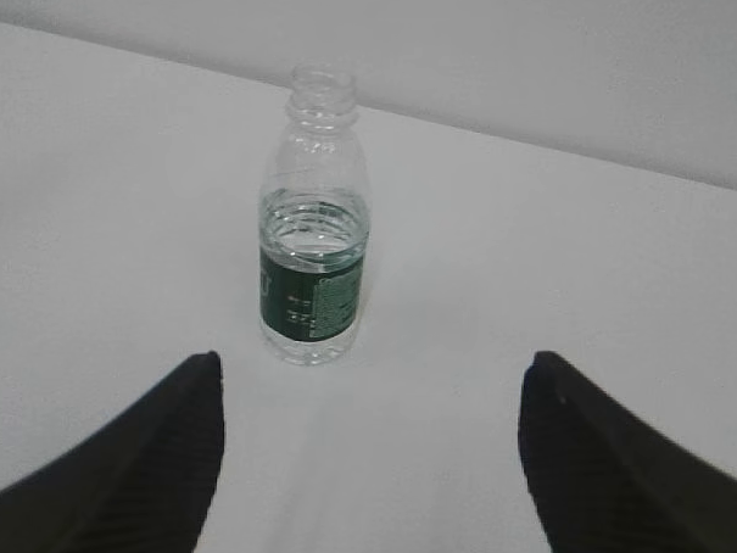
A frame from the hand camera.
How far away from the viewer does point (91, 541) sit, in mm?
roughly 66 mm

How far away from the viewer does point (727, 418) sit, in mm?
roughly 364 mm

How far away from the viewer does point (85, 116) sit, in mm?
roughly 519 mm

